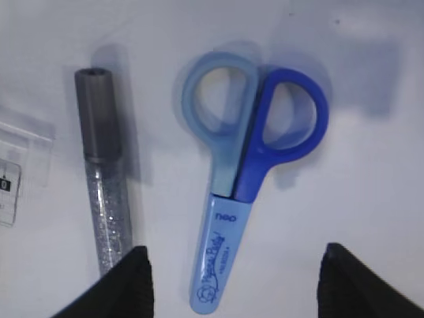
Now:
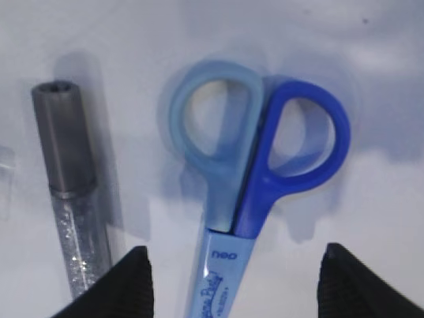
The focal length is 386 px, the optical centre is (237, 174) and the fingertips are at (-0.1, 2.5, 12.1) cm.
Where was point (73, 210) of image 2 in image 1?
[102, 174]
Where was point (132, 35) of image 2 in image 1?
[154, 30]
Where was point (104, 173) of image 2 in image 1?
[128, 146]
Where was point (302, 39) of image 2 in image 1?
[288, 35]
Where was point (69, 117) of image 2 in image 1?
[103, 95]
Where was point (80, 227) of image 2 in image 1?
[107, 189]
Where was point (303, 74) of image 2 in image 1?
[290, 63]
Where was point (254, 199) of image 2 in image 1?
[251, 168]
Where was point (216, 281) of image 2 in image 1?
[219, 241]
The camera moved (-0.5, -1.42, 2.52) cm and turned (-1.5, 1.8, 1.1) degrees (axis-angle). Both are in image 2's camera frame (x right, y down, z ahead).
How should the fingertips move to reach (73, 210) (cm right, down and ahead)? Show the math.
In image 1: (102, 174)
Lens distortion: small
With the camera's turn undone = (102, 174) rotated by (1.5, -1.8, -1.1) degrees = (88, 167)
Shift in y = 167 - 210 = -43 px
Pixels from centre = 167 - 174 = -7 px
Depth = (focal length · move down - pixels from centre · move ahead) / shift = (386 · (-1.42) - (-7) · 2.52) / (-43) = (-548.12 - (-17.64)) / (-43) = -530.48 / (-43) = 12.3 cm
Right of the camera = (x - centre x) · depth / focal length = (73 - 237) · 12.3 / 386 = -5.2 cm
Down from the camera = (y - centre y) · depth / focal length = (210 - 174) · 12.3 / 386 = 1.1 cm
From the fingertips = (right, down, depth) - fingertips = (-5.2, 1.1, 12.3) - (-0.1, 2.5, 12.1) = (-5.1, -1.4, 0.2) cm
Would the fingertips close on that exact spot? no
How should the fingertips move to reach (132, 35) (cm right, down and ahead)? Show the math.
In image 1: (154, 30)
Lens distortion: small
With the camera's turn undone = (154, 30) rotated by (1.5, -1.8, -1.1) degrees = (137, 19)
Shift in y = 19 - 35 = -16 px
Pixels from centre = 19 - 174 = -155 px
Depth = (focal length · move down - pixels from centre · move ahead) / shift = (386 · (-1.42) - (-155) · 2.52) / (-16) = (-548.12 - (-390.6)) / (-16) = -157.52 / (-16) = 9.8 cm
Right of the camera = (x - centre x) · depth / focal length = (132 - 237) · 9.8 / 386 = -2.7 cm
Down from the camera = (y - centre y) · depth / focal length = (35 - 174) · 9.8 / 386 = -3.5 cm
From the fingertips = (right, down, depth) - fingertips = (-2.7, -3.5, 9.8) - (-0.1, 2.5, 12.1) = (-2.6, -6.0, -2.3) cm
Would the fingertips close on that exact spot? no
